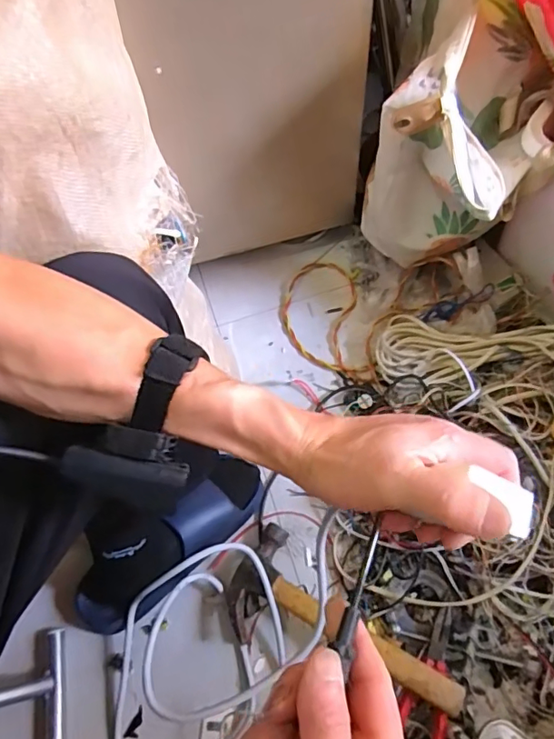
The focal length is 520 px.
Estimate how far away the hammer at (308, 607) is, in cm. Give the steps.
Opposite edges: (318, 536), (461, 712)
Actual size across the view ≈ 27.9 cm
Size in the image = sqrt((461 - 318)^2 + (712 - 536)^2) = 227 px
Distance from the camera = focal length * actual size / size in the image = 520 * 27.9 / 227 = 63.9 cm
